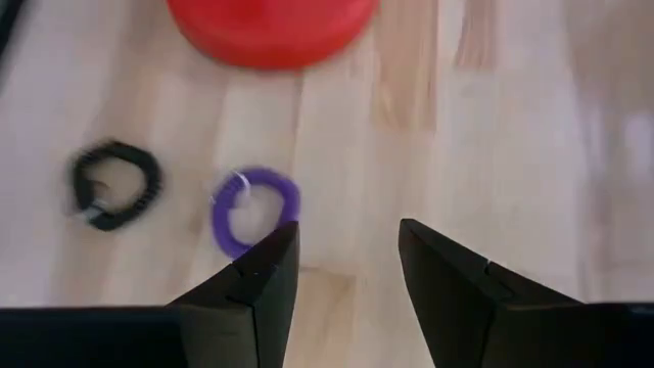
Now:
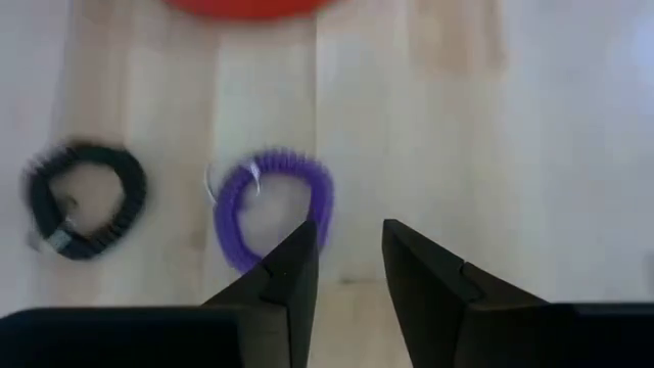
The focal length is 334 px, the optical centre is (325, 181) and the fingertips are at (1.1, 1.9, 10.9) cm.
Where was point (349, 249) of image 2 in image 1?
[307, 246]
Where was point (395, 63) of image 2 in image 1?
[358, 117]
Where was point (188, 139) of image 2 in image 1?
[197, 151]
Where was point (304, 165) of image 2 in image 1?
[282, 181]
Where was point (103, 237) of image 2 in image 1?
[125, 216]
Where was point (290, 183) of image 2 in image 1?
[269, 194]
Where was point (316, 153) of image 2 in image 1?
[292, 174]
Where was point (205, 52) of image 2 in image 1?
[217, 88]
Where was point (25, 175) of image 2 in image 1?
[69, 160]
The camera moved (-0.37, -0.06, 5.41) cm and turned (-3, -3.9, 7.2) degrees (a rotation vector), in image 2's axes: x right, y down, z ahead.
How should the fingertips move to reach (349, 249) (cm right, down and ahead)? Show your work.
In image 1: (307, 246)
Lens distortion: small
Without the rotation = (307, 246) rotated by (3, 3.9, -7.2) degrees = (337, 228)
Shift in y = 228 - 249 = -21 px
Pixels from centre = 228 - 181 = 47 px
Depth = (focal length * move down - pixels from centre * move ahead) / shift = (334 * (-0.06) - 47 * 5.41) / (-21) = (-20.04 - 254.27) / (-21) = -274.31 / (-21) = 13.1 cm
Right of the camera = (x - centre x) * depth / focal length = (349 - 325) * 13.1 / 334 = 0.9 cm
Down from the camera = (y - centre y) * depth / focal length = (249 - 181) * 13.1 / 334 = 2.7 cm
Offset = (right, down, depth) - fingertips = (0.9, 2.7, 13.1) - (1.1, 1.9, 10.9) = (-0.2, 0.8, 2.2) cm
Between the fingers? no
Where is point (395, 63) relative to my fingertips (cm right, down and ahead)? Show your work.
In image 1: (358, 117)
Lens distortion: small
Without the rotation = (358, 117) rotated by (3, 3.9, -7.2) degrees = (372, 93)
Shift in y = 93 - 63 = 30 px
Pixels from centre = 93 - 181 = -88 px
Depth = (focal length * move down - pixels from centre * move ahead) / shift = (334 * (-0.06) - (-88) * 5.41) / 30 = (-20.04 - (-476.08)) / 30 = 456.04 / 30 = 15.2 cm
Right of the camera = (x - centre x) * depth / focal length = (395 - 325) * 15.2 / 334 = 3.2 cm
Down from the camera = (y - centre y) * depth / focal length = (63 - 181) * 15.2 / 334 = -5.4 cm
Offset = (right, down, depth) - fingertips = (3.2, -5.4, 15.2) - (1.1, 1.9, 10.9) = (2.1, -7.3, 4.3) cm
Between the fingers? no
